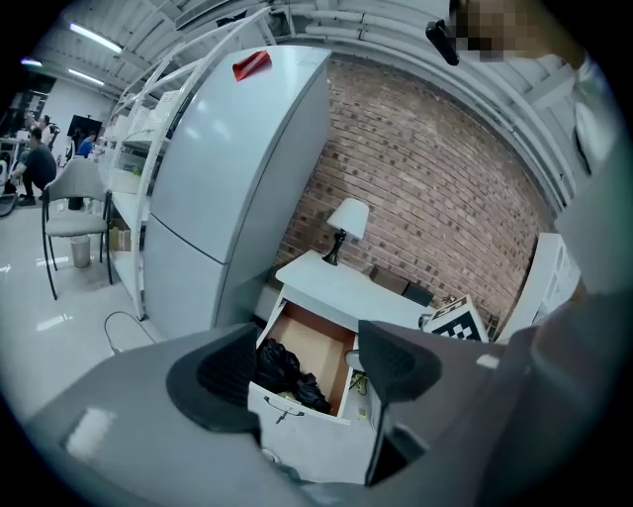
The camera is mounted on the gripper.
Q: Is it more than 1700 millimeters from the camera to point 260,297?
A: No.
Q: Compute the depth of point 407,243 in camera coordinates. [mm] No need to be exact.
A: 892
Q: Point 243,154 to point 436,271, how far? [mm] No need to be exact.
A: 1260
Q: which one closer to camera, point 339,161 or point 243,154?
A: point 243,154
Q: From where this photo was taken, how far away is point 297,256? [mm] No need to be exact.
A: 1019
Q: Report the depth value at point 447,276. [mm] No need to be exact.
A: 873
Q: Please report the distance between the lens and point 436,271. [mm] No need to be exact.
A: 882
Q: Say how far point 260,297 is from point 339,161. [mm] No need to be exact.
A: 1106
